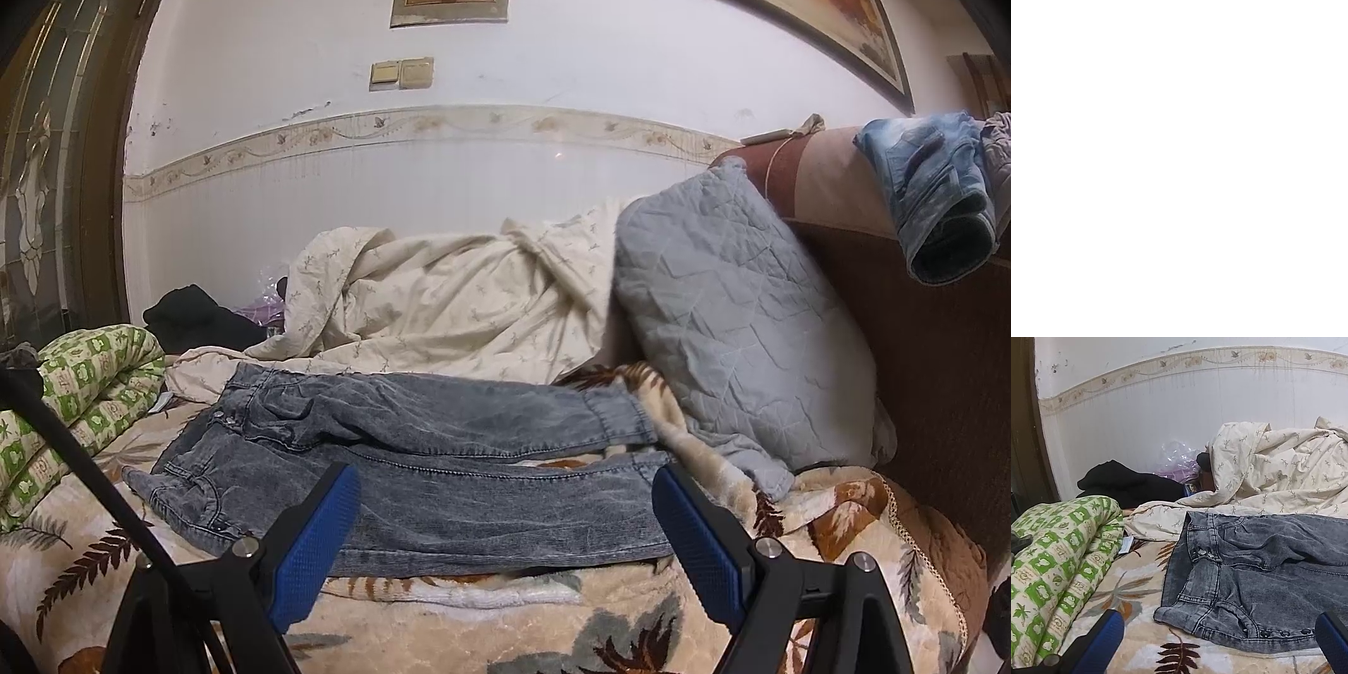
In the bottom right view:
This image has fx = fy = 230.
[request] Check whether the distance from the camera to the cream duvet located at (1300, 474) exceeds 90 cm. Answer in JSON.
[reply] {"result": false}
[request] camera to the rolled green-and-white quilt located at (1056, 572) distance pls
(Unit: centimeters) Answer in JSON.
[reply] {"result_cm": 34.4}
[request] Of the two, the spot at pixel (1102, 521) and the spot at pixel (1190, 587), which one is farther back? Answer in JSON.
[reply] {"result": "spot at pixel (1102, 521)"}
